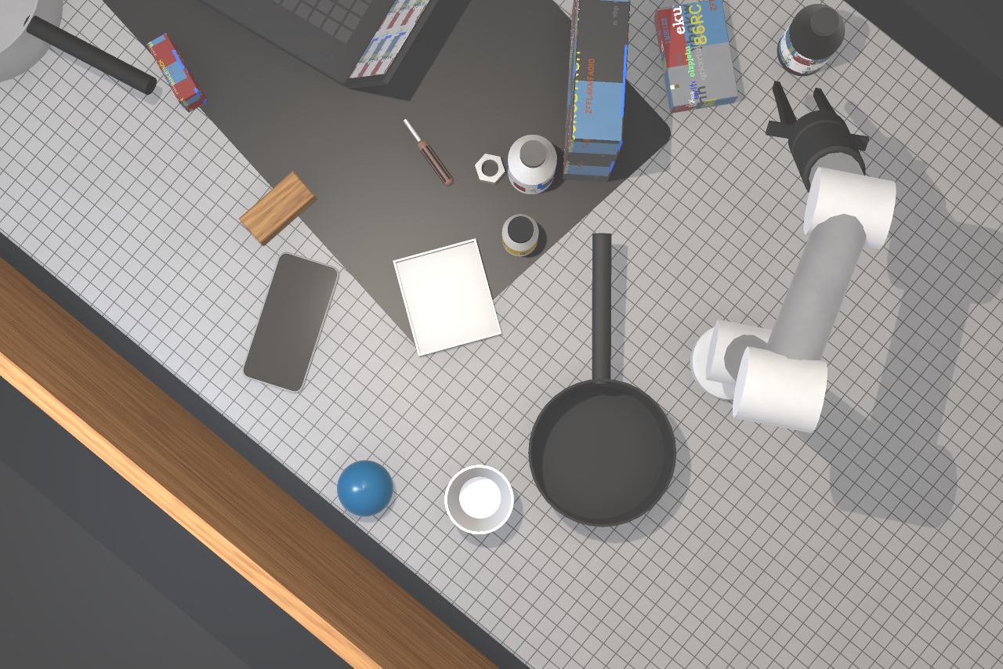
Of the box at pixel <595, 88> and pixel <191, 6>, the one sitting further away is pixel <191, 6>.
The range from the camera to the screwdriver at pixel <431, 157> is 2.1 m.
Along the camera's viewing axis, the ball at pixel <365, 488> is 2.1 m out.
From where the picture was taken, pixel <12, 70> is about 2.1 m away.
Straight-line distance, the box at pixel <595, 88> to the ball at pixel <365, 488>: 0.5 m.
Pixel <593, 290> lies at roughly 2.0 m from the camera.
